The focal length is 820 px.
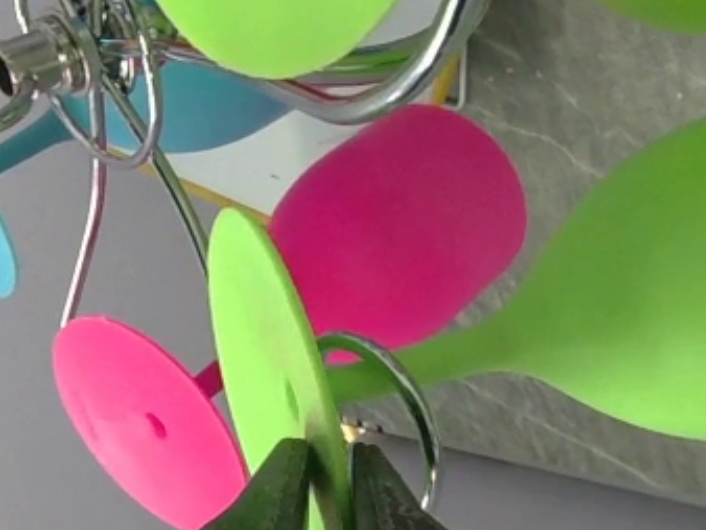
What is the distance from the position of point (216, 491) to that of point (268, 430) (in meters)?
0.070

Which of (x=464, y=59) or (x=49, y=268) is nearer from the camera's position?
(x=464, y=59)

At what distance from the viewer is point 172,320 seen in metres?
0.722

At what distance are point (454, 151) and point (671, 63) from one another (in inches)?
7.57

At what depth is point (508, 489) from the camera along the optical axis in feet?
2.224

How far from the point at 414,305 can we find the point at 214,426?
0.102 meters

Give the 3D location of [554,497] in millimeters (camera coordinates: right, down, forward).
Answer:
(163, 189, 649)

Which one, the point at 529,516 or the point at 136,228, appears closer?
the point at 529,516

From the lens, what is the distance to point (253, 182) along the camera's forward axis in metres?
0.506

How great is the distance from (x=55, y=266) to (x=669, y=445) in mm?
480

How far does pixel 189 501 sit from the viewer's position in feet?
0.775

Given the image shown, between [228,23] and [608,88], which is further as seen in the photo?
[608,88]

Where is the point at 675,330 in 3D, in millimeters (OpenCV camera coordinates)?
(60, 12, 152)

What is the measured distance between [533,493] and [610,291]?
54.5 cm

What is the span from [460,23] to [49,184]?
61.2 cm

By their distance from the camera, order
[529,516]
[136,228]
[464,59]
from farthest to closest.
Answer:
[136,228] > [529,516] > [464,59]

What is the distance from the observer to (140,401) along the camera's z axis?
0.228 m

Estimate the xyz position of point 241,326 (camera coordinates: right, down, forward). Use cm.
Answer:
(-2.2, 1.2, 16.2)

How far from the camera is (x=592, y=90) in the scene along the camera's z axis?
47.2 cm

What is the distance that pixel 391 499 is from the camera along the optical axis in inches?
4.31

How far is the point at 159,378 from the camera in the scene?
0.214 metres

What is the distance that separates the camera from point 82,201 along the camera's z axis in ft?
2.199

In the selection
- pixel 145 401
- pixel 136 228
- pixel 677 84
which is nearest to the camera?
pixel 145 401
